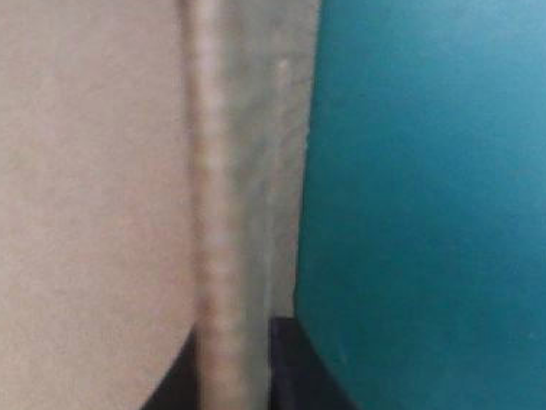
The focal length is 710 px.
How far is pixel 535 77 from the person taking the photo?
5.71 inches

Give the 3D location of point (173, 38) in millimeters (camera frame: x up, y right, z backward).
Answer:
(37, -22, -158)

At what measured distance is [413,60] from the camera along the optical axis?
15.1 centimetres

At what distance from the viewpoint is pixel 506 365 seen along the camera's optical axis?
0.16 meters

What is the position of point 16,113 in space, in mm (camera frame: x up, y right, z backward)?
(22, -62, -170)

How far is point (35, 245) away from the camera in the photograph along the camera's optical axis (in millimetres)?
176

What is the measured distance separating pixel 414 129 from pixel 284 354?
68 millimetres

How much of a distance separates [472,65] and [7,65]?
0.347 ft

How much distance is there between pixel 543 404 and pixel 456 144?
58 millimetres

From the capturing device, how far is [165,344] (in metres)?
0.17

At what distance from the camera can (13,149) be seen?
17.2 centimetres

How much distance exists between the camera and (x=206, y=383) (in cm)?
9.5

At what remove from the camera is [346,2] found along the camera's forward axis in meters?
0.15

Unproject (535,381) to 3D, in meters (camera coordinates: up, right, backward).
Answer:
(-0.037, 0.055, -0.156)

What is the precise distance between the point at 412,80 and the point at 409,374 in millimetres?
65

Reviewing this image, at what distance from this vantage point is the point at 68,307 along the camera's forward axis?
178mm

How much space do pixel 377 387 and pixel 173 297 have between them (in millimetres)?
52

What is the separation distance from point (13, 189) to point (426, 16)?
0.344 feet
